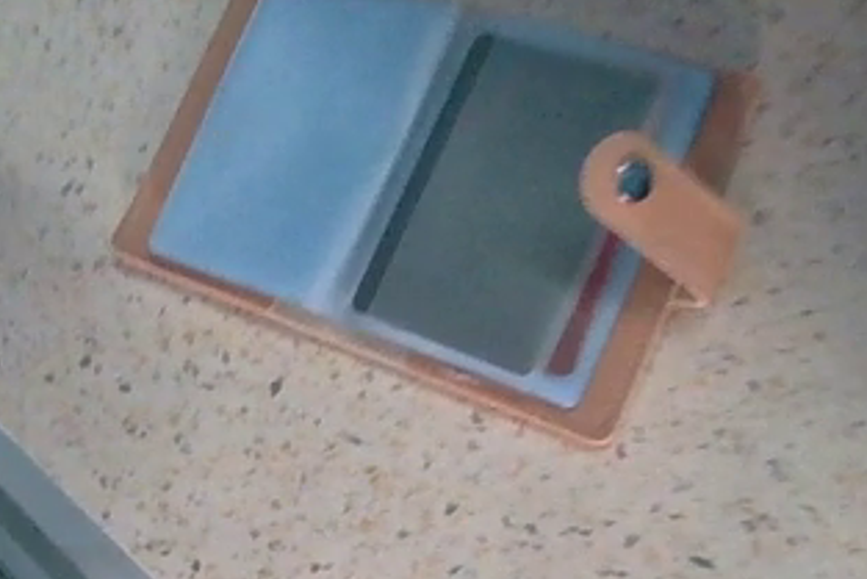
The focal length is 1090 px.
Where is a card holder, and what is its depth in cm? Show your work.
Position in the image: (369, 178)
Opposite edges: (378, 361), (513, 21)
Size in pixels = sqrt((513 - 378)**2 + (361 - 21)**2) = 366 px
Physical size ~ 10.3 cm
Depth = focal length * physical size / size in pixels = 1090 * 10.3 / 366 = 30.7 cm
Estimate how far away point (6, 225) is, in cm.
34.0
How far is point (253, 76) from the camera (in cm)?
31.7
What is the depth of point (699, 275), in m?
0.263
